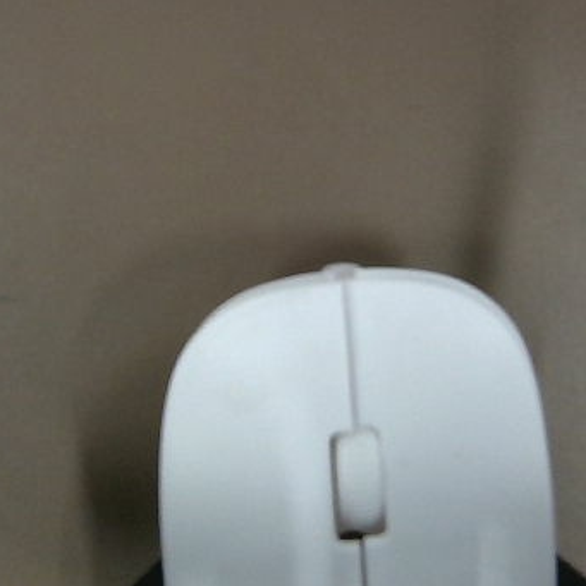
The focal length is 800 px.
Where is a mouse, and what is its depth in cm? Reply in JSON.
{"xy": [356, 485], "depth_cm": 11.6}
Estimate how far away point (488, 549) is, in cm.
11.9
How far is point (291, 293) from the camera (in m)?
0.118
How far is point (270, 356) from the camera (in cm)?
11.6
